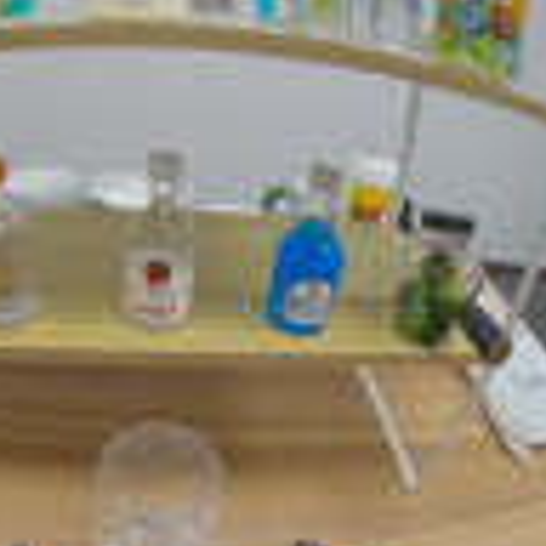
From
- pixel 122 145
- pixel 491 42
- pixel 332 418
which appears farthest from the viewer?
pixel 122 145

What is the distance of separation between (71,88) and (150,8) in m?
1.88

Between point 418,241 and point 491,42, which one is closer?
point 491,42

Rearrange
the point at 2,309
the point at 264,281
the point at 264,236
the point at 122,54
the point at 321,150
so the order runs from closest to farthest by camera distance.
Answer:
the point at 2,309, the point at 264,281, the point at 264,236, the point at 122,54, the point at 321,150

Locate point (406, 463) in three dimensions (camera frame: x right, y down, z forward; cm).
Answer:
(13.1, 16.8, 42.4)

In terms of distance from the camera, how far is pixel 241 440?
16.58 inches

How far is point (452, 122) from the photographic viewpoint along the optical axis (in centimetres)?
224.7

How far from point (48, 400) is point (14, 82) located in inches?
70.26

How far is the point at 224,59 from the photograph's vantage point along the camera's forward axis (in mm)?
1888

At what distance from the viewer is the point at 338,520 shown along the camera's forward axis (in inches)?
14.33

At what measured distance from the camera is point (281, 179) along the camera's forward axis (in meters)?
2.21

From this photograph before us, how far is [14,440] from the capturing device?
1.190 feet

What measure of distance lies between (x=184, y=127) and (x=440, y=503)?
186.7cm

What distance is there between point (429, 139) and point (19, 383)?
7.347 ft

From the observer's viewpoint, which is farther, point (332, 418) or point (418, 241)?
point (332, 418)

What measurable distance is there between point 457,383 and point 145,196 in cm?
47.7

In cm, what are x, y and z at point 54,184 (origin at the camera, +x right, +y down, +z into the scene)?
(-30.0, -13.0, 64.3)

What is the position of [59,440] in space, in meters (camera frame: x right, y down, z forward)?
(-0.177, 0.143, 0.376)

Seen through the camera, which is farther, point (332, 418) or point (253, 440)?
point (332, 418)

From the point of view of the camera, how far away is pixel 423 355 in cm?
30.8

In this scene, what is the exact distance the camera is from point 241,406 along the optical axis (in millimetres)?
459

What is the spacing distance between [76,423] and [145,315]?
191mm

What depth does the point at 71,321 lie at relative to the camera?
272mm
